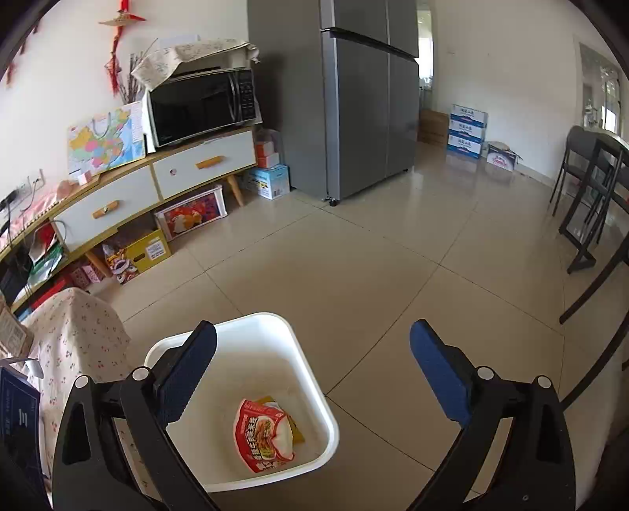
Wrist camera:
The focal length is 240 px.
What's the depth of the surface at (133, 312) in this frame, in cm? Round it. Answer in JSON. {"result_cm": 65}
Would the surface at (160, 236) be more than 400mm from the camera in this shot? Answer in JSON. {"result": true}
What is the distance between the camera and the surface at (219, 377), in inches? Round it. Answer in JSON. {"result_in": 14}
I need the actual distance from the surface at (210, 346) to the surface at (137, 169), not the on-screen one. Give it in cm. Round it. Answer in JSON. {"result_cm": 95}
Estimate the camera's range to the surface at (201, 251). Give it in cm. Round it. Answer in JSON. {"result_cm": 90}
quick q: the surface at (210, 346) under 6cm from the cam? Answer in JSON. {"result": false}
